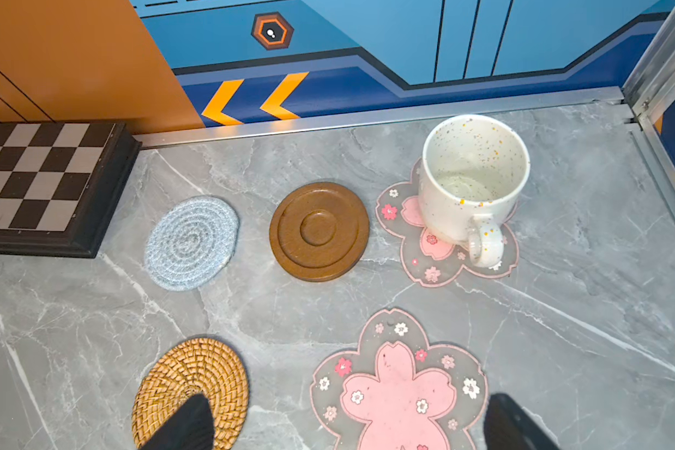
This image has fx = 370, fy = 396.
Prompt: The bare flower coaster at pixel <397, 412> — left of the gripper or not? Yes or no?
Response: No.

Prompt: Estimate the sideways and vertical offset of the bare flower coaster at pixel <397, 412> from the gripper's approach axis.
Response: 40 mm right, 205 mm down.

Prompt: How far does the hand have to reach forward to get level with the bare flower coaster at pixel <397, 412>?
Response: 148 mm.

